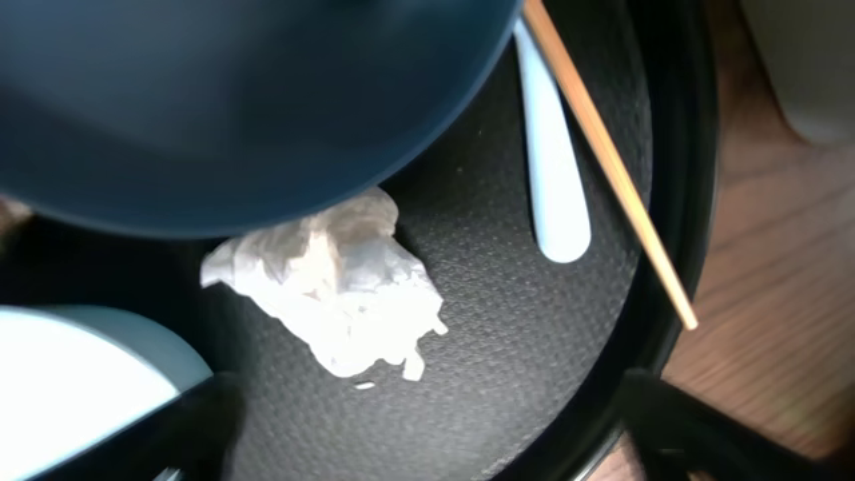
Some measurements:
Question: Locate the chopstick at (648, 239) first; is the dark blue plate at (203, 115) on its left or right side in the image?
Answer: left

Question: To reach the dark blue plate at (203, 115) in this image, which way should the chopstick at (648, 239) go vertically?
Answer: up

Question: Looking at this image, if the gripper moves 6 centimeters forward, will the fingertips stop short of the dark blue plate at (203, 115)? Reply YES or NO.
Answer: YES

